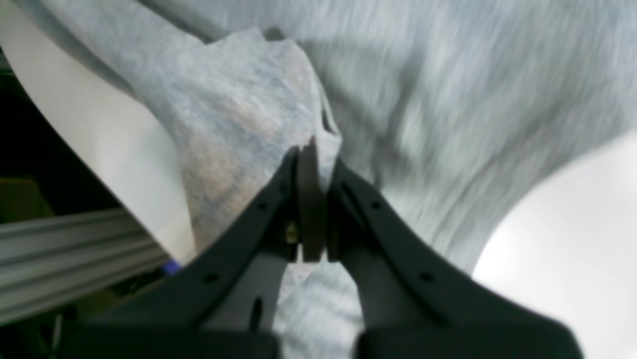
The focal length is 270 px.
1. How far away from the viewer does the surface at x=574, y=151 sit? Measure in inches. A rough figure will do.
Approx. 6 in.
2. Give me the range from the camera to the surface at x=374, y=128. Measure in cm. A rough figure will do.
Approx. 18 cm.
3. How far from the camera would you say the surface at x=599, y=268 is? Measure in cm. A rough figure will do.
Approx. 15 cm.
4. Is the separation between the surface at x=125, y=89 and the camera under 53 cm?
Yes.
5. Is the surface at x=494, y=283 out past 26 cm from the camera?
No.
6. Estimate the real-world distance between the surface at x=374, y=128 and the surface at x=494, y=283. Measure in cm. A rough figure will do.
Approx. 12 cm.
